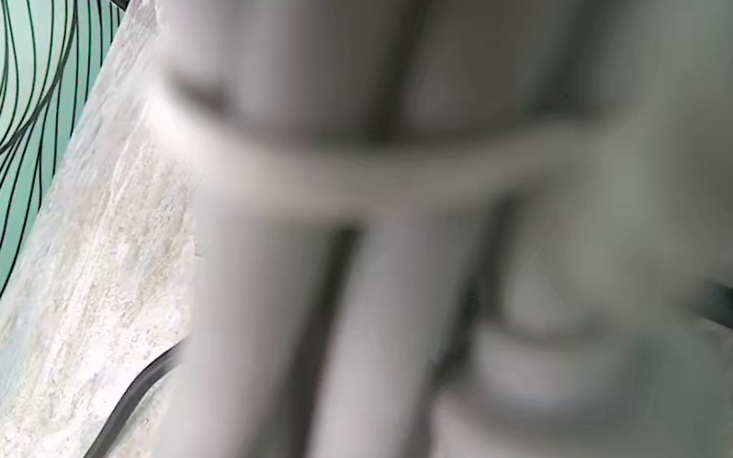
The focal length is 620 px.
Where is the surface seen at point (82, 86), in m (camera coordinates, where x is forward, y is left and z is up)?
(0.560, 0.262, 0.121)

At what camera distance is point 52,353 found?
31.8cm

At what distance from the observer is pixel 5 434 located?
12.43 inches

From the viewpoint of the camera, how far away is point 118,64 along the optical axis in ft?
1.532

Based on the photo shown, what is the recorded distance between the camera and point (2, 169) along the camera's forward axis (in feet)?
1.656

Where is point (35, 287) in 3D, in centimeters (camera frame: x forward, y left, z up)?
(36.9, 20.6, -3.5)

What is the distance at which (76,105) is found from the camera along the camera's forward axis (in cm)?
55.5

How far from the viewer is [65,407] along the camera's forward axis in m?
0.285

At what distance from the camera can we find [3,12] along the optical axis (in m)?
0.514

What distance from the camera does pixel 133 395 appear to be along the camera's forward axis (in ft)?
0.827

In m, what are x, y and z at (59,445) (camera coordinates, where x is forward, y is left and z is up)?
(0.274, 0.143, -0.095)

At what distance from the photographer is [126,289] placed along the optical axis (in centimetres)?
29.7
